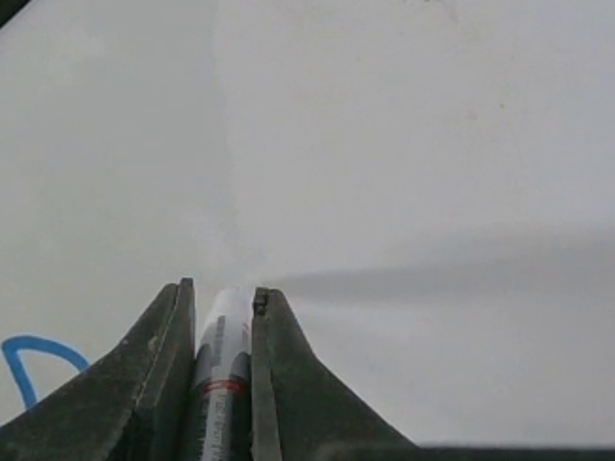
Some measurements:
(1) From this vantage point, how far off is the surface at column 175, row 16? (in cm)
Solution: Depth: 18.6 cm.
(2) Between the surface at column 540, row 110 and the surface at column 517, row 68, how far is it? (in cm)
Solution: Roughly 1.2 cm.
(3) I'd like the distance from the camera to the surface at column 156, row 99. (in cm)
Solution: Depth: 19.1 cm.
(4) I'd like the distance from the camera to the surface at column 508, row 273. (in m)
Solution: It's 0.216 m away.
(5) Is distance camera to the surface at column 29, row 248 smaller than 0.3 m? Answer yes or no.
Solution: Yes.
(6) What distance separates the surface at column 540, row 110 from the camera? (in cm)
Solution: Somewhere near 20.5 cm.
